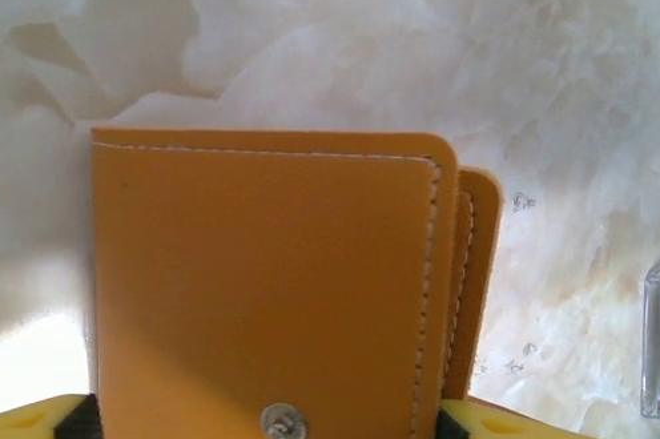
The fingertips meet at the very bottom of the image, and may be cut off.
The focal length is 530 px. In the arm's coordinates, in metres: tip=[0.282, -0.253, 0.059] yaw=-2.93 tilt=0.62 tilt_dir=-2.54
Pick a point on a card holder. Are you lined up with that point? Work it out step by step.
Card holder: pixel (266, 334)
Going straight down, the gripper lands at: (255, 417)
Offset right in the image ≈ 0.002 m
Offset up in the image ≈ 0.016 m
Image right, in the arm's axes = (cos(yaw), sin(yaw)) = (cos(-2.93), sin(-2.93)) = (-0.978, -0.210)
Image up, in the arm's axes = (-sin(yaw), cos(yaw)) = (0.210, -0.978)
Move = offset right * image right + offset up * image up = 0.002 * (-0.978, -0.210) + 0.016 * (0.210, -0.978) = (0.001, -0.016) m
Target = tip + move = (0.282, -0.253) + (0.001, -0.016) = (0.283, -0.269) m
Distance to move = sqrt(0.001^2 + (-0.016)^2) = 0.016 m
Lined up (within 0.02 m)? 0.016 < 0.02, so yes
